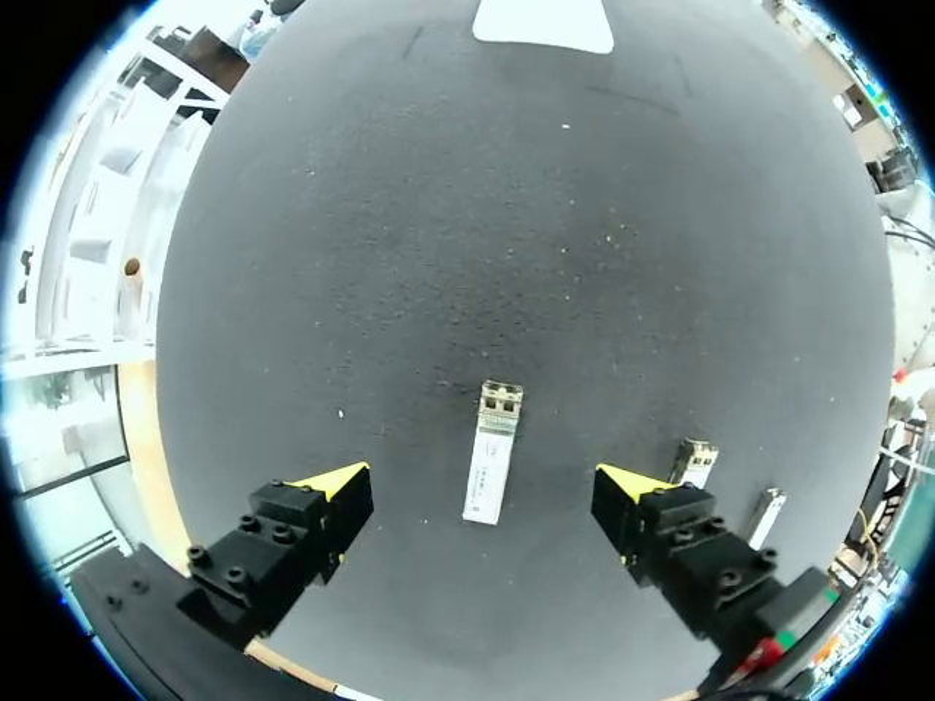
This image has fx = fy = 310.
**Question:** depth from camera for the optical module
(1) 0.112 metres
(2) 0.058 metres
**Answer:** 1

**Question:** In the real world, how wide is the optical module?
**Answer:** 0.014 metres

